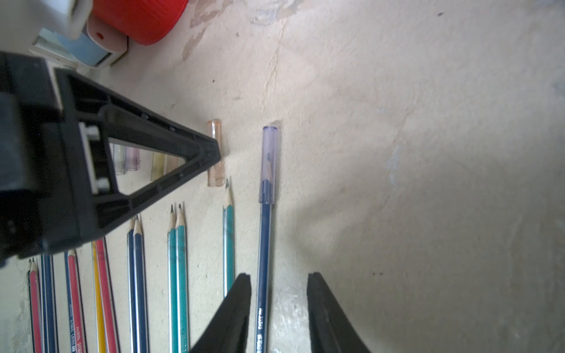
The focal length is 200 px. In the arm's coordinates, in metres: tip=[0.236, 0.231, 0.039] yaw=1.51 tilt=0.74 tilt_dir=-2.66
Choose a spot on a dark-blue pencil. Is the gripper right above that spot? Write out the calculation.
Dark-blue pencil: pixel (265, 244)
Spot straight below the gripper: (300, 271)
Error right in the image ≈ -0.023 m
Error up in the image ≈ 0.014 m
Image right, in the arm's axes = (cos(yaw), sin(yaw)) = (cos(1.51), sin(1.51)) = (0.061, 0.998)
Image up, in the arm's axes = (-sin(yaw), cos(yaw)) = (-0.998, 0.061)
Move = error right · image right + error up · image up = -0.023 · (0.061, 0.998) + 0.014 · (-0.998, 0.061) = (-0.015, -0.022) m
New position = tip + move = (0.236, 0.231) + (-0.015, -0.022) = (0.221, 0.209) m
Distance to move = √((-0.015)² + (-0.022)²) = 0.027 m
Lined up (within 0.02 m)? 0.027 ≥ 0.02, so no
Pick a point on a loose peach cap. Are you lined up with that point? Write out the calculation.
Loose peach cap: pixel (215, 175)
Spot straight below the gripper: (300, 271)
Error right in the image ≈ -0.068 m
Error up in the image ≈ 0.058 m
Image right, in the arm's axes = (cos(yaw), sin(yaw)) = (cos(1.51), sin(1.51)) = (0.061, 0.998)
Image up, in the arm's axes = (-sin(yaw), cos(yaw)) = (-0.998, 0.061)
Move = error right · image right + error up · image up = -0.068 · (0.061, 0.998) + 0.058 · (-0.998, 0.061) = (-0.062, -0.064) m
New position = tip + move = (0.236, 0.231) + (-0.062, -0.064) = (0.174, 0.167) m
Distance to move = √((-0.062)² + (-0.064)²) = 0.089 m
Lined up (within 0.02 m)? 0.089 ≥ 0.02, so no
